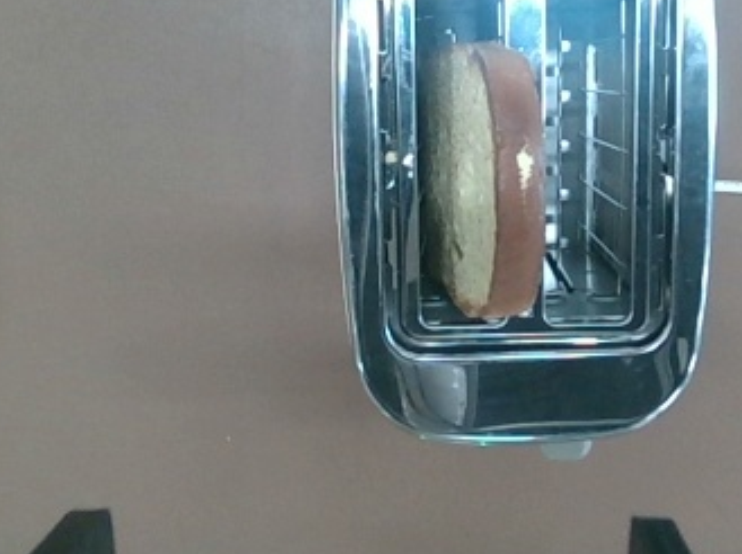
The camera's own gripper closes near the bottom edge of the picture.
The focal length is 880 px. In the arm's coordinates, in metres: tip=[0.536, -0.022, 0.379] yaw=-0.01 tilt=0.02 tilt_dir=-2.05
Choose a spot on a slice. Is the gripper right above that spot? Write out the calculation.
Slice: pixel (479, 183)
Spot straight below the gripper: (413, 297)
Error right in the picture ≈ 0.026 m
Error up in the picture ≈ 0.051 m
Picture right, in the arm's axes = (cos(yaw), sin(yaw)) = (cos(-0.01), sin(-0.01)) = (1.000, -0.010)
Picture up, in the arm's axes = (-sin(yaw), cos(yaw)) = (0.010, 1.000)
Move = error right × picture right + error up × picture up = 0.026 × (1.000, -0.010) + 0.051 × (0.010, 1.000) = (0.027, 0.051) m
Goal = tip + move = (0.536, -0.022) + (0.027, 0.051) = (0.563, 0.029) m
Distance to move = √(0.027² + 0.051²) = 0.058 m
Lined up (within 0.02 m)? 0.058 ≥ 0.02, so no
